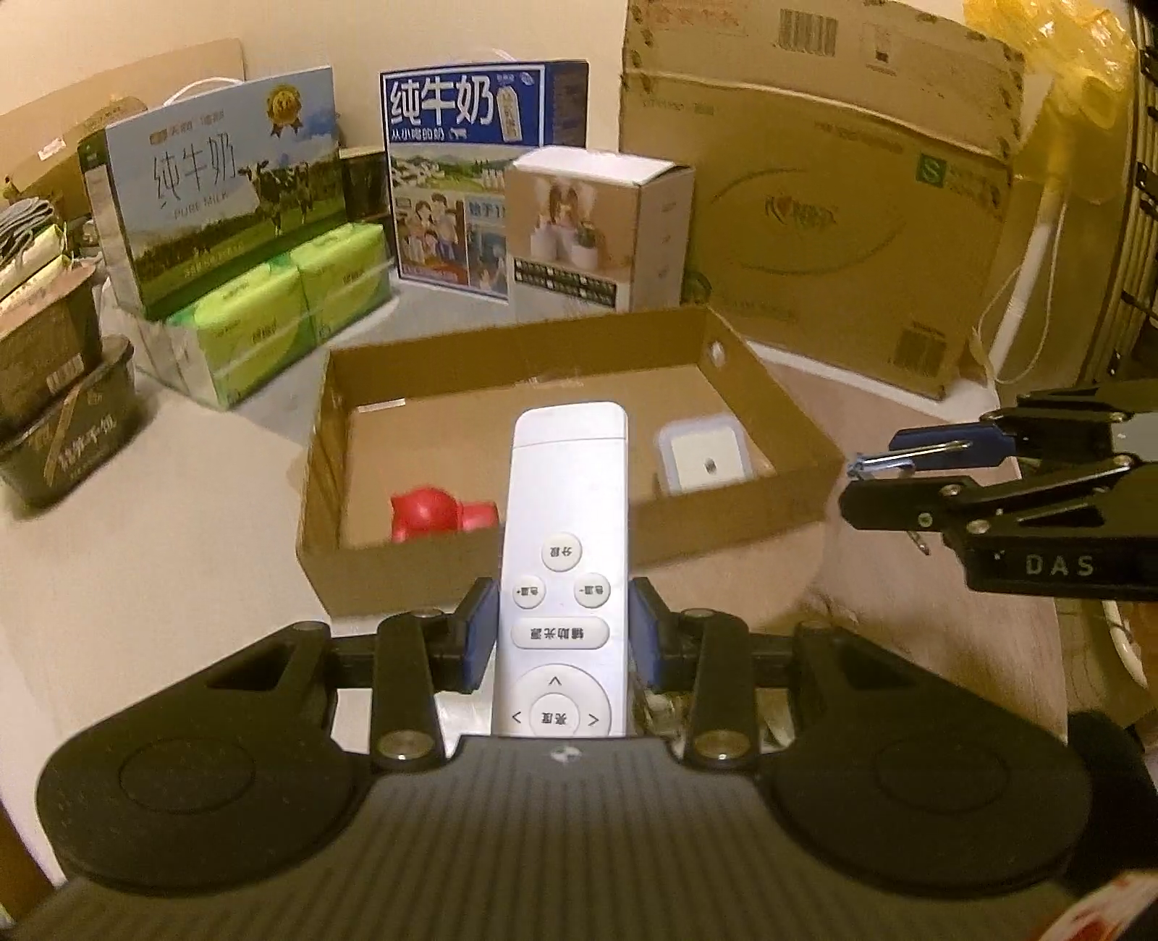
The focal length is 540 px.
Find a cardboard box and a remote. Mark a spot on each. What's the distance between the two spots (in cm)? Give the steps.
Cardboard box: pixel (597, 226), depth ≈ 41.0 cm
Remote: pixel (561, 655), depth ≈ 13.6 cm
Offset in the image plane ≈ 24.2 cm
Depth offset = 41.0 - 13.6 = 27.4 cm
Straight-line distance = √(offset in the image plane² + depth offset²) = √(24.2² + 27.4²) = 36.6 cm
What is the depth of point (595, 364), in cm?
47.1
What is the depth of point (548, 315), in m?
0.494
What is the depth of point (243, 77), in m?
1.186
